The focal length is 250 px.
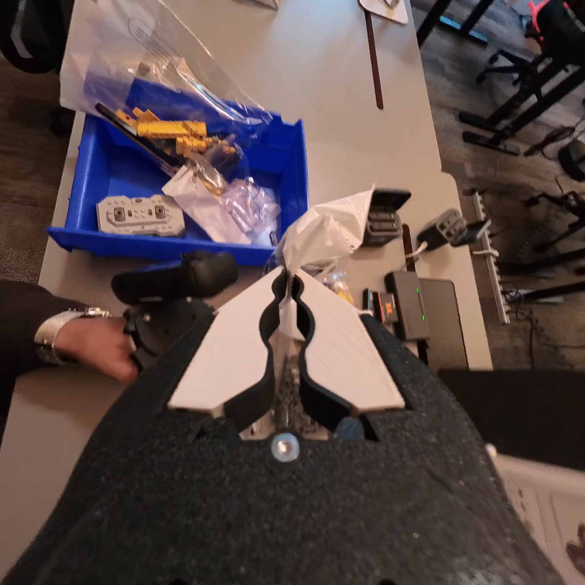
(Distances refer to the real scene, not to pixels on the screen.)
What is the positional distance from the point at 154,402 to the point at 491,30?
3952 millimetres

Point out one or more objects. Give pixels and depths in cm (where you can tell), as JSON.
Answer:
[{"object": "watch", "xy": [54, 330], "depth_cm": 23.5}, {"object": "blue bin", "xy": [158, 243], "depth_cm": 28.0}, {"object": "grey hub block", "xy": [139, 215], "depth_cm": 33.0}, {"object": "clear plastic bag", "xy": [329, 228]}, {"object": "charger", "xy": [443, 228], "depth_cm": 47.7}]

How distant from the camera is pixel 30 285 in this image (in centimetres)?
29.5

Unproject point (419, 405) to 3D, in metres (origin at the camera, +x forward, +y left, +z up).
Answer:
(0.064, -0.033, -0.030)

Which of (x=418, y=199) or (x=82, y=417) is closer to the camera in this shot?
(x=82, y=417)

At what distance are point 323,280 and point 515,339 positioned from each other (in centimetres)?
176.3

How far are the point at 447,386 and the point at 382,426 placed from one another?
0.902 feet

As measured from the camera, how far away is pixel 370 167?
53.0 cm

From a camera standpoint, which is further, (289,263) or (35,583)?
(289,263)

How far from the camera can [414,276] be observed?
18.33 inches

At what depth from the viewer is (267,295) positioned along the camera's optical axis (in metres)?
0.107

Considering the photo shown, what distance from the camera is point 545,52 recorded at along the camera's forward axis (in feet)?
5.893

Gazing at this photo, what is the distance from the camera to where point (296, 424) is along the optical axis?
1.112ft

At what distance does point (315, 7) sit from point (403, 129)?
39.4 centimetres

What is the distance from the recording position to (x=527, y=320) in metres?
1.581

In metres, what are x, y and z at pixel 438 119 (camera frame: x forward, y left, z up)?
(1.804, -1.072, 1.273)

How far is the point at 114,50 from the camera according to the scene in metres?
0.277

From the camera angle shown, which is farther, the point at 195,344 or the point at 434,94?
the point at 434,94
